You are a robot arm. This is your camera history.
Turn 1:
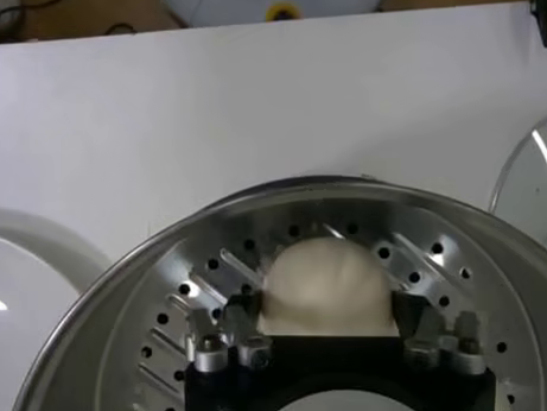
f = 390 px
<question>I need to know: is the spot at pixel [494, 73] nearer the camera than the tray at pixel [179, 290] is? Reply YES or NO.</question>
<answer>NO</answer>
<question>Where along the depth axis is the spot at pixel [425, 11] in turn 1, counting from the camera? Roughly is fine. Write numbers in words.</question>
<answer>thirty-seven centimetres</answer>
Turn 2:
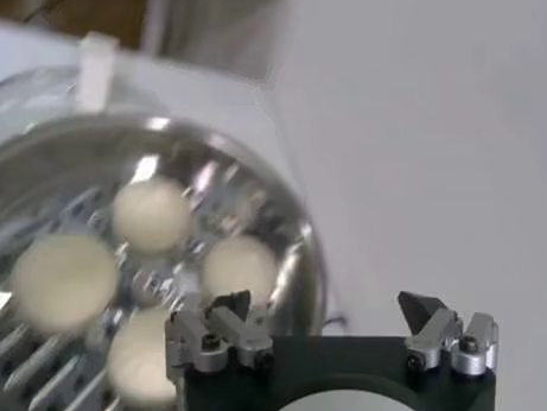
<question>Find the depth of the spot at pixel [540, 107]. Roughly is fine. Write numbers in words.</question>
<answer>thirty-eight centimetres</answer>
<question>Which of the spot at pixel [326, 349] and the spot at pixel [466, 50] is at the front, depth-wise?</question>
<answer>the spot at pixel [326, 349]</answer>
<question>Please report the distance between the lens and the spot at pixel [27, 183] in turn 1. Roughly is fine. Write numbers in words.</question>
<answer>thirty-eight centimetres</answer>
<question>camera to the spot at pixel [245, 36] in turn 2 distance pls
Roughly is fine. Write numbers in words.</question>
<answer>one hundred nineteen centimetres</answer>
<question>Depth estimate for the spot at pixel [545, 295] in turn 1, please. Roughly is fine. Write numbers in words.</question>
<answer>nineteen centimetres</answer>
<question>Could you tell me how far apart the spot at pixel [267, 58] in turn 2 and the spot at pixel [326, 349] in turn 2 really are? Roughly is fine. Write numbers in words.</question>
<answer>ninety-eight centimetres</answer>
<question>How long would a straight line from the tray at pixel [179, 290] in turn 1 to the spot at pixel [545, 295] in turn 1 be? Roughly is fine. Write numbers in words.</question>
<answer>twenty centimetres</answer>
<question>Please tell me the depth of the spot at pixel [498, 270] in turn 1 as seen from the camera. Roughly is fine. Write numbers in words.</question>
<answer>twenty-three centimetres</answer>
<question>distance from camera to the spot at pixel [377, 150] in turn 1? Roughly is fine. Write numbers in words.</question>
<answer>thirty-eight centimetres</answer>
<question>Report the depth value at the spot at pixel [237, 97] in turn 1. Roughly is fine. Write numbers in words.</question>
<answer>thirty-eight centimetres</answer>
